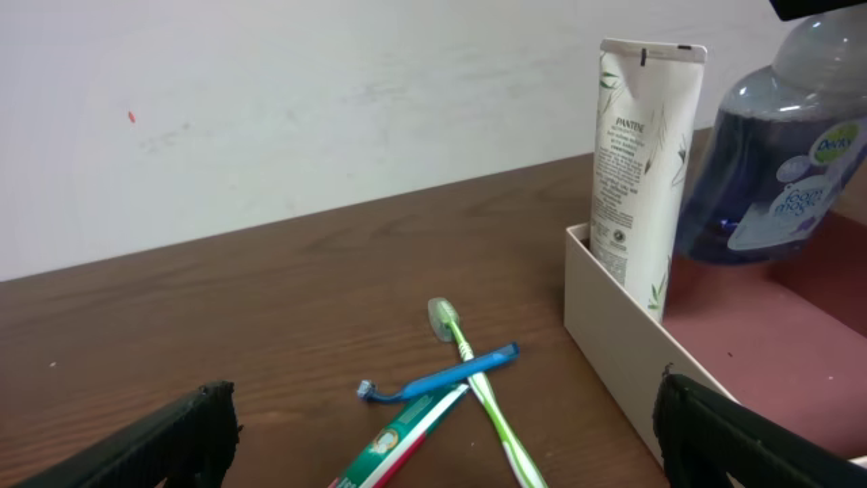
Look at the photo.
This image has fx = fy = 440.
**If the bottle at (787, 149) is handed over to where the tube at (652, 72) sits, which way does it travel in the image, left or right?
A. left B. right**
A

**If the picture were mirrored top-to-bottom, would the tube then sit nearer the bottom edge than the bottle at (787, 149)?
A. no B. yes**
B

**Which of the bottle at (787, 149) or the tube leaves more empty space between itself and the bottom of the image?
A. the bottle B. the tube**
B

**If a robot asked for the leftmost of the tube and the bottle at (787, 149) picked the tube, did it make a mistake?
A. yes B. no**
B

